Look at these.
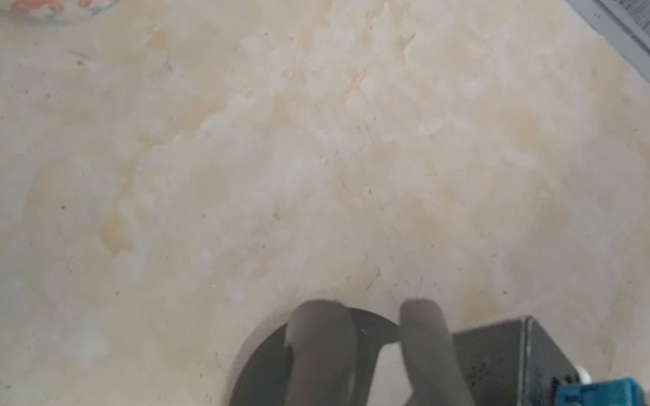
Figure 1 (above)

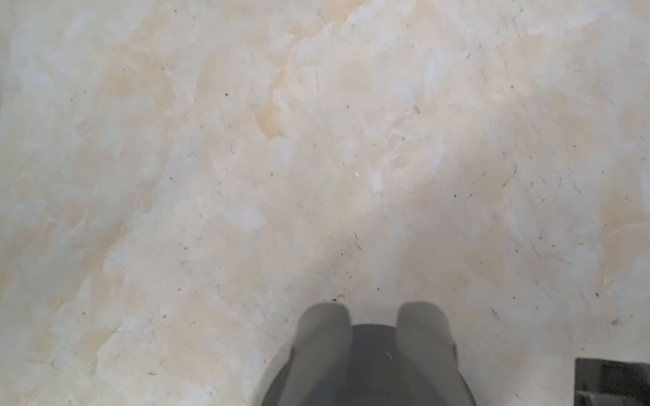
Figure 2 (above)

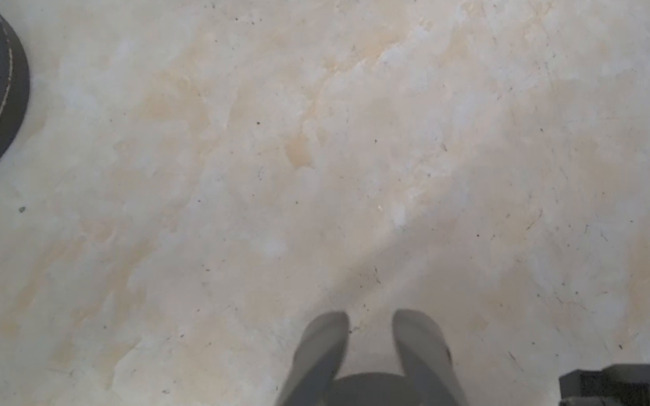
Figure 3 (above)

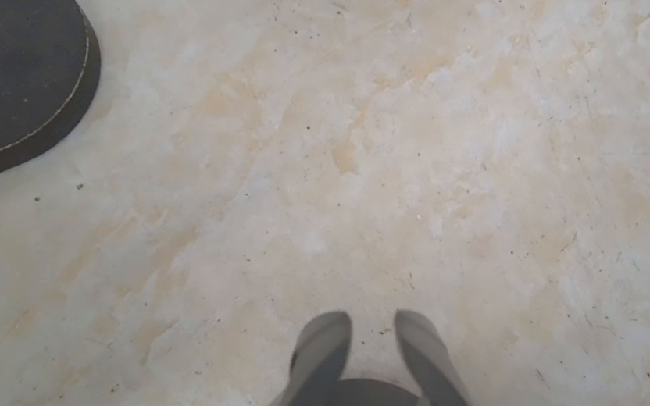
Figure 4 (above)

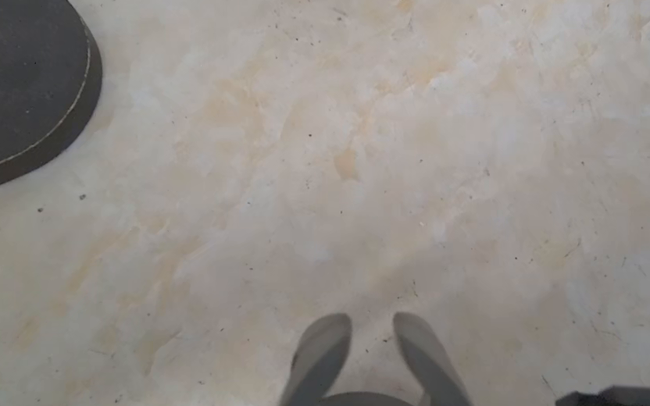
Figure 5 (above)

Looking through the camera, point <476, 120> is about 12.1 in away.
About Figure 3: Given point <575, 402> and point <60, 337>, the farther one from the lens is point <60, 337>.
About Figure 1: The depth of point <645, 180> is 14.1 in.
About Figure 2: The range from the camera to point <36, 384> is 10.2 in.
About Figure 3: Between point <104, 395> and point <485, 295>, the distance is 7.8 in.
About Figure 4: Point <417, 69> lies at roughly 12.6 in from the camera.
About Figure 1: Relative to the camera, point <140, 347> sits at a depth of 10.0 in.
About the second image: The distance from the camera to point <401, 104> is 11.6 in.
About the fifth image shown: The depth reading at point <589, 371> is 10.2 in.
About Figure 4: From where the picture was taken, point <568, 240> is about 11.1 in away.
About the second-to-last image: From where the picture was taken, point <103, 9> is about 13.4 in away.
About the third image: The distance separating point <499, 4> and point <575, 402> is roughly 9.4 in.
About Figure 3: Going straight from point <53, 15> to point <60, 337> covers 6.8 in.
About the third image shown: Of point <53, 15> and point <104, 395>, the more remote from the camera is point <53, 15>.
